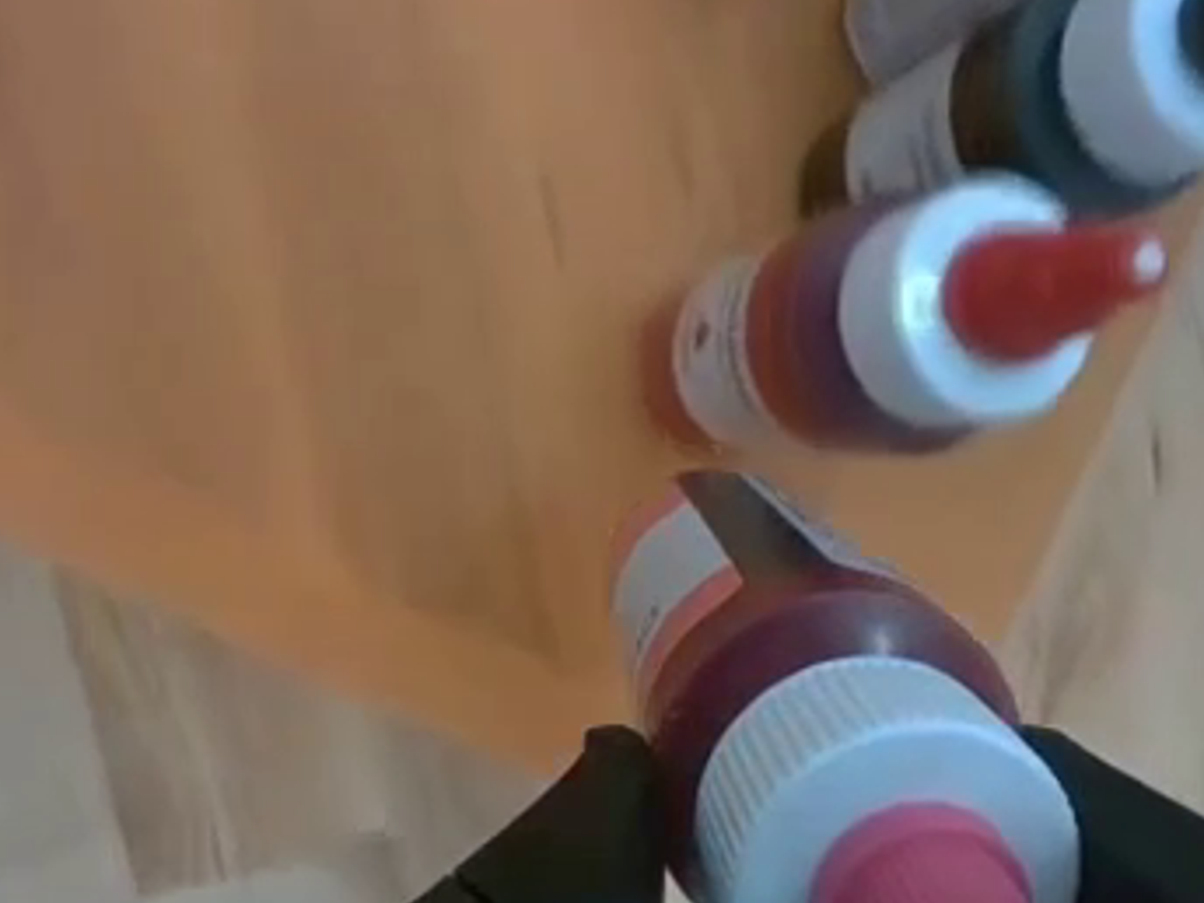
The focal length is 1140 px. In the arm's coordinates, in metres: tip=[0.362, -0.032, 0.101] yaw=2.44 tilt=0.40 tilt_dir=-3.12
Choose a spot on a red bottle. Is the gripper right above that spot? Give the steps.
Red bottle: pixel (880, 341)
Going straight down, the gripper lands at: (833, 769)
Gap right in the picture ≈ 0.014 m
Gap up in the picture ≈ 0.044 m
Picture right, in the arm's axes = (cos(yaw), sin(yaw)) = (cos(2.44), sin(2.44)) = (-0.764, 0.645)
Picture up, in the arm's axes = (-sin(yaw), cos(yaw)) = (-0.645, -0.764)
Move = gap right × picture right + gap up × picture up = 0.014 × (-0.764, 0.645) + 0.044 × (-0.645, -0.764) = (-0.039, -0.025) m
Target = tip + move = (0.362, -0.032) + (-0.039, -0.025) = (0.323, -0.057) m
Length of the move = √((-0.039)² + (-0.025)²) = 0.046 m
Lined up (within 0.02 m)? 0.046 ≥ 0.02, so no
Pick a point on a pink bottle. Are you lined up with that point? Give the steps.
Pink bottle: pixel (873, 838)
Going straight down, the gripper lands at: (833, 769)
Gap right in the picture ≈ -0.008 m (measured in the arm's xy plane; from this camera angle, the point appears right of the landing spot)
Gap up in the picture ≈ 0.003 m
Picture right, in the arm's axes = (cos(yaw), sin(yaw)) = (cos(2.44), sin(2.44)) = (-0.764, 0.645)
Picture up, in the arm's axes = (-sin(yaw), cos(yaw)) = (-0.645, -0.764)
Move = gap right × picture right + gap up × picture up = -0.008 × (-0.764, 0.645) + 0.003 × (-0.645, -0.764) = (0.004, -0.007) m
Target = tip + move = (0.362, -0.032) + (0.004, -0.007) = (0.366, -0.039) m
Length of the move = √(0.004² + (-0.007)²) = 0.008 m
Lined up (within 0.02 m)? 0.008 < 0.02, so yes
